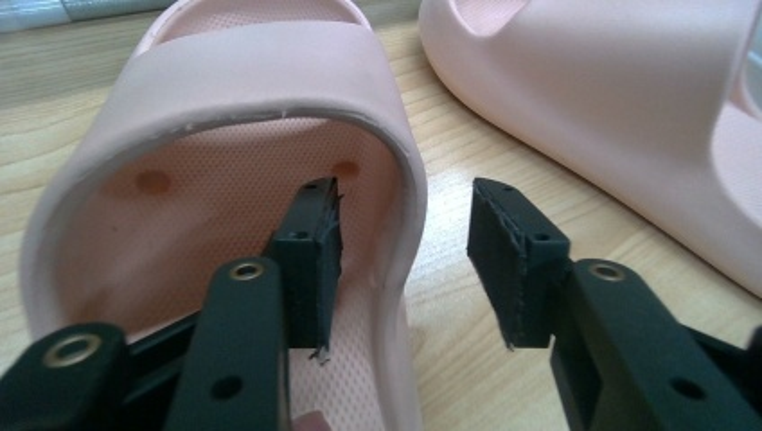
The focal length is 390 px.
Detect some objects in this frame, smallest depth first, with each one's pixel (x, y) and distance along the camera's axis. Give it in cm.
1. pink slide sandal: [200, 146]; 13.1 cm
2. pink slide sandal: [656, 105]; 15.3 cm

